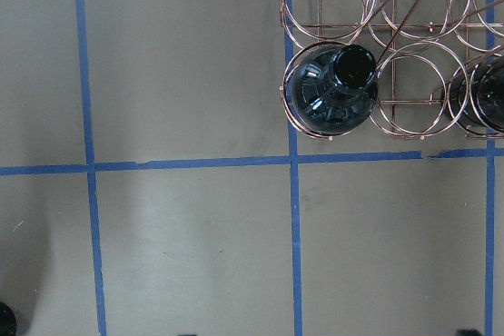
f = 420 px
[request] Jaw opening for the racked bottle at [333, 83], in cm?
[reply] 7.0
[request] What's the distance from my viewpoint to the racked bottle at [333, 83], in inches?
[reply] 9.9
